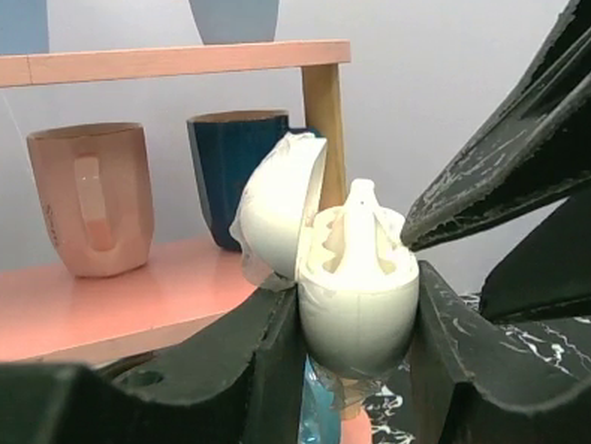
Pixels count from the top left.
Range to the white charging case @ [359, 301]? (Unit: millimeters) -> The white charging case @ [359, 301] sits 106 millimeters from the camera.
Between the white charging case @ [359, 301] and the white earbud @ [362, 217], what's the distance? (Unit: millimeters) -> distance from the white charging case @ [359, 301] to the white earbud @ [362, 217] is roughly 20 millimeters
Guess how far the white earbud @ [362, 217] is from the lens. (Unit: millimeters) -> From the viewpoint of this photo, the white earbud @ [362, 217] is 118 millimeters away.
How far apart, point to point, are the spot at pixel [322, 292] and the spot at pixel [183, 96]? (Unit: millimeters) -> Between the spot at pixel [322, 292] and the spot at pixel [183, 96], the distance is 608 millimeters.
